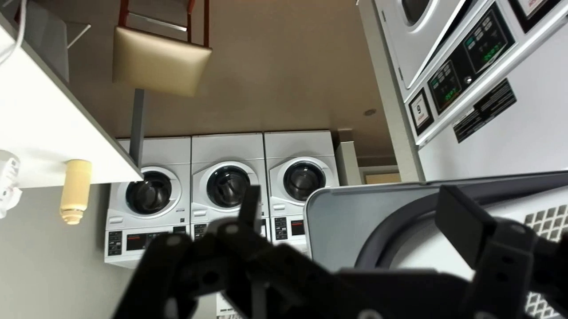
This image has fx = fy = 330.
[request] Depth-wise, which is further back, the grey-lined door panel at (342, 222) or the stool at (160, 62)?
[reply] the stool
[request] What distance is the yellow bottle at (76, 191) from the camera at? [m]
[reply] 1.548 meters
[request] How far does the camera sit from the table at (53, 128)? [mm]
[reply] 1271 millimeters
